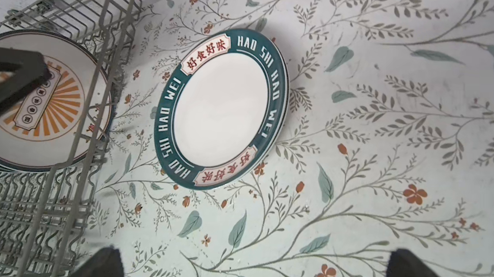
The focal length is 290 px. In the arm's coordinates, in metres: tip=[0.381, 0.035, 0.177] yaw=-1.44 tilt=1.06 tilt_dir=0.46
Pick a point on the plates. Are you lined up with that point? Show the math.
Plates: at (46, 117)
Going straight down, the gripper lands at: (360, 266)
Offset right in the image ≈ -0.371 m
Offset up in the image ≈ 0.174 m
Image right, in the arm's axes = (cos(yaw), sin(yaw)) = (cos(-1.44), sin(-1.44)) = (0.130, -0.991)
Image up, in the arm's axes = (-sin(yaw), cos(yaw)) = (0.991, 0.130)
Move = offset right × image right + offset up × image up = -0.371 × (0.130, -0.991) + 0.174 × (0.991, 0.130) = (0.124, 0.390) m
Target = tip + move = (0.381, 0.035) + (0.124, 0.390) = (0.505, 0.425) m
Distance to move = √(0.124² + 0.390²) = 0.409 m
Lined up (within 0.02 m)? 0.409 ≥ 0.02, so no
